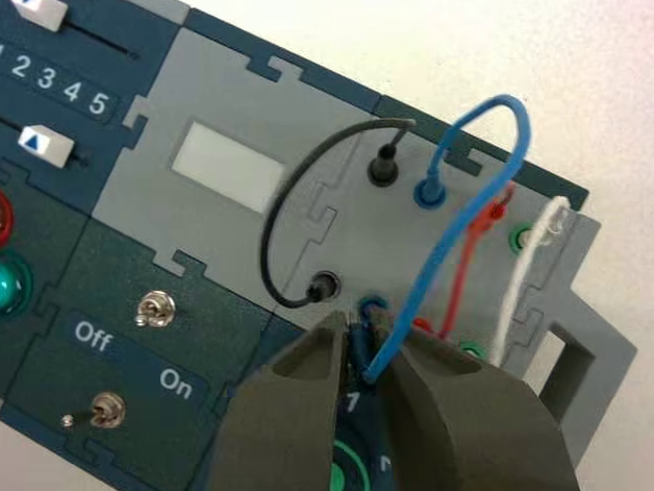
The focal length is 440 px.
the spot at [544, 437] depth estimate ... 0.07 m
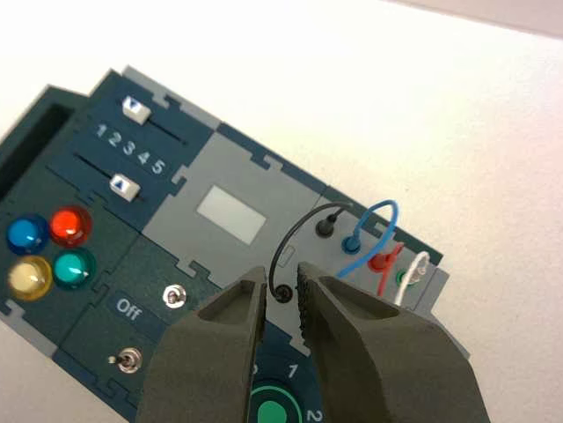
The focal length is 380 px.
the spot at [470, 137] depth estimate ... 0.39 m
